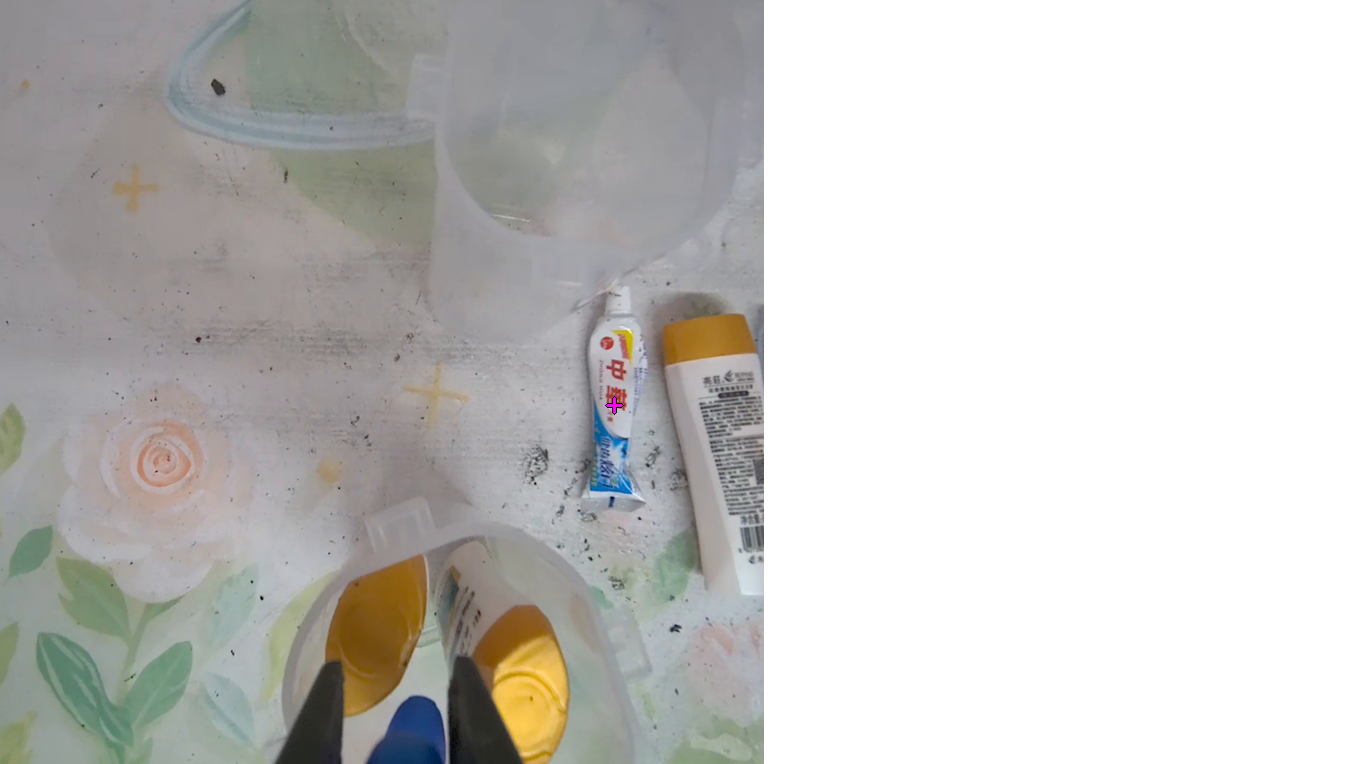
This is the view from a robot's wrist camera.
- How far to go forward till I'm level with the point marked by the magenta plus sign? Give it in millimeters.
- I'd say 152 mm.
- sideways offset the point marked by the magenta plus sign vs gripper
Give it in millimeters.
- About 98 mm right.
